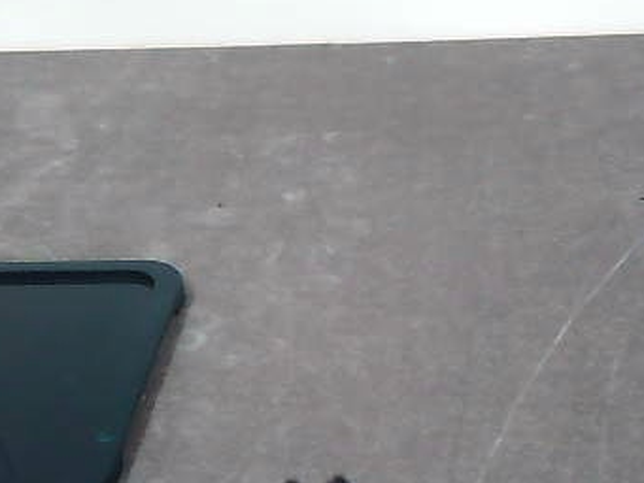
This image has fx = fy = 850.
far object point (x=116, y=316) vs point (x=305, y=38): point (x=305, y=38)
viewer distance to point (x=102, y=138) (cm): 54.7
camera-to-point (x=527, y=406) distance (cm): 30.7
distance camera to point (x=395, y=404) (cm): 31.1
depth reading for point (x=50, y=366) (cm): 33.4
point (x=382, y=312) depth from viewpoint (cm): 36.5
